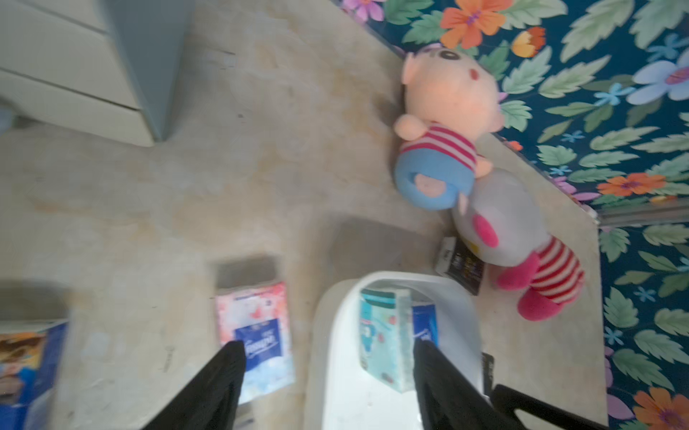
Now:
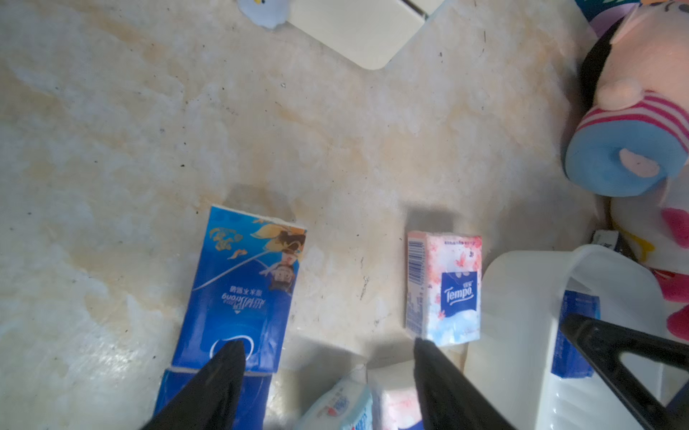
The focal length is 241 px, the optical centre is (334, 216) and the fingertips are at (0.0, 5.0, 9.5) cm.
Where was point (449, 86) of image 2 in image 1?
[254, 142]
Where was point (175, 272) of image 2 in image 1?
out of view
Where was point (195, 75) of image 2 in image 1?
out of view
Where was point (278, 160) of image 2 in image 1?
[38, 254]
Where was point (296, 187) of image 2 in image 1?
[65, 277]
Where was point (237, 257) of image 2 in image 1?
out of view
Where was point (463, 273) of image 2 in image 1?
[261, 324]
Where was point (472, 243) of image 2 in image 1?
[269, 292]
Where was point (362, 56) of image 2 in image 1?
[130, 137]
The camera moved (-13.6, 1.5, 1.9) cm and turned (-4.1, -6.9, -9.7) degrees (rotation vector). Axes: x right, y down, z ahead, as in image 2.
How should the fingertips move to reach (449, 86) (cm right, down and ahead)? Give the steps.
Match in image 1: (254, 142)
Lens distortion: small
With the camera's turn undone = (254, 142) rotated by (4.1, 6.9, 9.7) degrees = (298, 115)
Shift in x = 298 − 449 = -151 px
Pixels from centre = 298 − 334 = -36 px
Depth = (focal length × move right − pixels from centre × move ahead) / shift = (241 × (-13.6) − (-36) × 1.9) / (-151) = (-3277.6 − (-68.4)) / (-151) = -3209.2 / (-151) = 21.3 cm
Right of the camera ≈ 10.2 cm
Down from the camera ≈ -10.9 cm
Offset = (right, down, depth) − fingertips = (10.2, -10.9, 21.3) − (0.0, 5.0, 9.5) = (10.2, -15.9, 11.8) cm
Between the fingers? no
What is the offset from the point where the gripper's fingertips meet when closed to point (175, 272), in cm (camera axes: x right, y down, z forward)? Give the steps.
Match in image 1: out of view, so can't triangulate
Depth by eye ≈ 13.7 cm
Right of the camera ≈ -9.1 cm
Down from the camera ≈ 3.0 cm
Offset = (right, down, depth) − fingertips = (-9.1, 3.0, 13.7) − (0.0, 5.0, 9.5) = (-9.1, -2.0, 4.2) cm
Between the fingers? no
